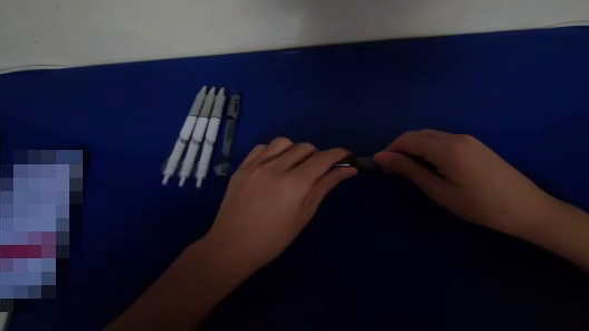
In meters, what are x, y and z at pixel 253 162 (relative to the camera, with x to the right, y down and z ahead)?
(-0.033, -0.005, 0.306)

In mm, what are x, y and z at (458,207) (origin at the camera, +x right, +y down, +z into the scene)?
(120, 38, 273)

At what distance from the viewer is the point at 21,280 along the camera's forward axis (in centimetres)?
35.2

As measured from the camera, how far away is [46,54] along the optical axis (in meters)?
0.415

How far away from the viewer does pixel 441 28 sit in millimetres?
375

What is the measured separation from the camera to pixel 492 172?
25.3 centimetres

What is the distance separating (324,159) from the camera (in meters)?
0.301

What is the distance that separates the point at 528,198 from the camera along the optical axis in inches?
9.85

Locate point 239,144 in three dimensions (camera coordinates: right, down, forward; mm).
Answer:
(-57, -30, 380)

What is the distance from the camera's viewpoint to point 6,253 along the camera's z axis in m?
0.342

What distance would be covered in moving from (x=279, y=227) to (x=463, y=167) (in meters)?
0.143

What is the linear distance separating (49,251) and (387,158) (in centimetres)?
29.3

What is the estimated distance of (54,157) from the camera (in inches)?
14.91

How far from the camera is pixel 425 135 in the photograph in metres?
0.285
